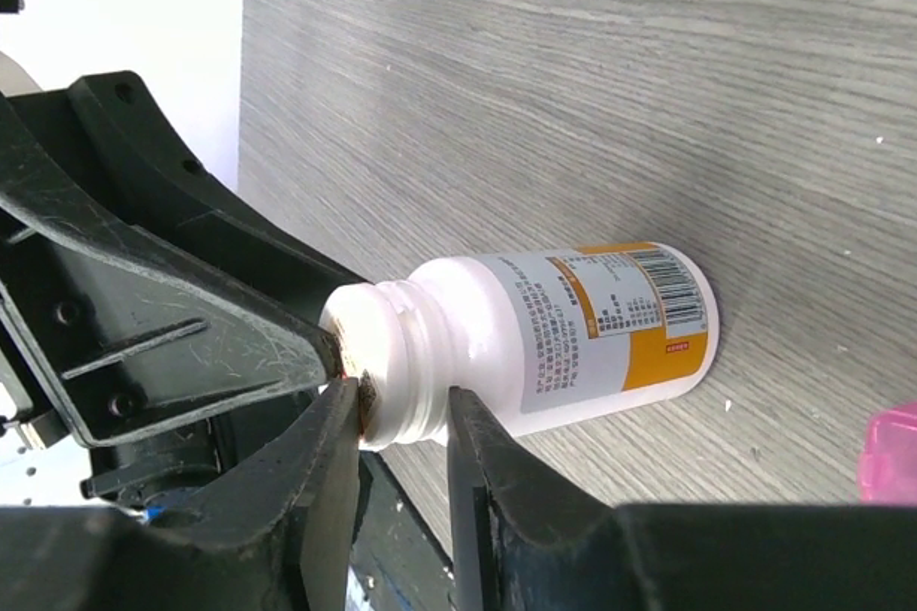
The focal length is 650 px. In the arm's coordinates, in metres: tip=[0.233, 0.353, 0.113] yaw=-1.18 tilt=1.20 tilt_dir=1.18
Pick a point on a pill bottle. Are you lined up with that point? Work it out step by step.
Pill bottle: pixel (569, 330)
Spot straight below the gripper: (685, 357)
Error right in the picture ≈ 0.011 m (measured in the arm's xy plane; from this camera angle, the point appears left of the landing spot)
Error up in the picture ≈ 0.015 m
Picture right, in the arm's axes = (cos(yaw), sin(yaw)) = (cos(-1.18), sin(-1.18)) = (0.381, -0.925)
Picture up, in the arm's axes = (-sin(yaw), cos(yaw)) = (0.925, 0.381)
Move = error right · picture right + error up · picture up = 0.011 · (0.381, -0.925) + 0.015 · (0.925, 0.381) = (0.018, -0.004) m
Goal = tip + move = (0.233, 0.353) + (0.018, -0.004) = (0.251, 0.349) m
Length of the move = √(0.018² + (-0.004)²) = 0.018 m
Lined up (within 0.02 m)? 0.018 < 0.02, so yes
